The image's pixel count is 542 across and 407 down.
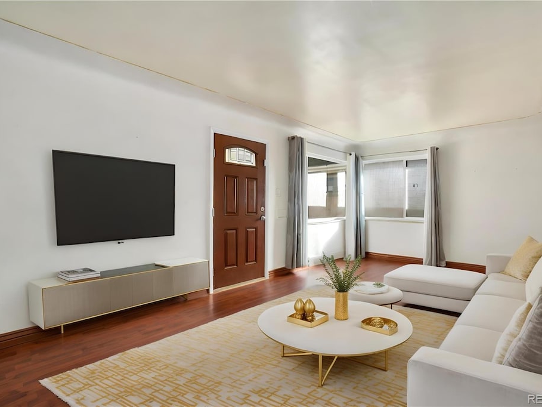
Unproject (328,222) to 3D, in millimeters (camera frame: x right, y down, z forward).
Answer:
(1213, 393, 6897)

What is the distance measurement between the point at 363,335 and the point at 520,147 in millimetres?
5106

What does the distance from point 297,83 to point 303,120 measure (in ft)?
5.52

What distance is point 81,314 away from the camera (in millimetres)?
3165

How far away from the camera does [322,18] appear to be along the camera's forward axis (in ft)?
7.63

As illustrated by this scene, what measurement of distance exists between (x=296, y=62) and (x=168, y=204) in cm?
228

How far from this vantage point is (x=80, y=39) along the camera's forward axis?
2.72 metres

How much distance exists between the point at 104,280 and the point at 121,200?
2.88 ft

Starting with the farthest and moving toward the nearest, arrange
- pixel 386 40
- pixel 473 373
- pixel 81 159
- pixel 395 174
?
pixel 395 174 > pixel 81 159 > pixel 386 40 > pixel 473 373

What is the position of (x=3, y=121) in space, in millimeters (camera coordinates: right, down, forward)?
(-2293, -703, 2951)

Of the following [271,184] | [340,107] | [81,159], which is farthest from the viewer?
[271,184]

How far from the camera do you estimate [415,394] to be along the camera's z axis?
1429mm

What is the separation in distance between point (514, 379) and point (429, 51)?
2560 millimetres

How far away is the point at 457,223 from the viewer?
20.0 feet

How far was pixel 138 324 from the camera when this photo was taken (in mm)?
3374

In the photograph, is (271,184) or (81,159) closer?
(81,159)

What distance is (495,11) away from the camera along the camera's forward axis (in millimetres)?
2180

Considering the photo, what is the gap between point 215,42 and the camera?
8.96 ft

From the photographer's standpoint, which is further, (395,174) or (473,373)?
(395,174)

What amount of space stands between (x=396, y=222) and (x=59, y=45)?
20.7 ft

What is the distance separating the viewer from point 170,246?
13.9 feet

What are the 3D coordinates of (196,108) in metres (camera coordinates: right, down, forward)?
(-0.98, -1.25, 4.45)

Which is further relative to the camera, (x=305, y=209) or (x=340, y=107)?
(x=305, y=209)
